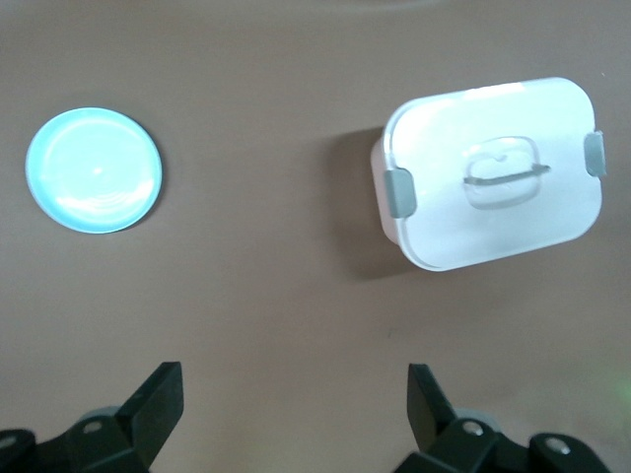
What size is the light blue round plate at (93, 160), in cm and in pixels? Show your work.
Actual size ≈ 18.6 cm
Edges: (93, 107), (93, 233)
Apparent size = 233 - 107 = 126 px
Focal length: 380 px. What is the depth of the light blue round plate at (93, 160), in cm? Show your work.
Depth = focal length × actual size / apparent size = 380 × 18.6 / 126 = 56.1 cm
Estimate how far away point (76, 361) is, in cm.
60.1
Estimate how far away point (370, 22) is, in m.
0.638
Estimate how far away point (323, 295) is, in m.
0.665
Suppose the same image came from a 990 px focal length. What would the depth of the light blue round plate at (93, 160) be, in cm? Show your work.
Depth = focal length × actual size / apparent size = 990 × 18.6 / 126 = 146.1 cm
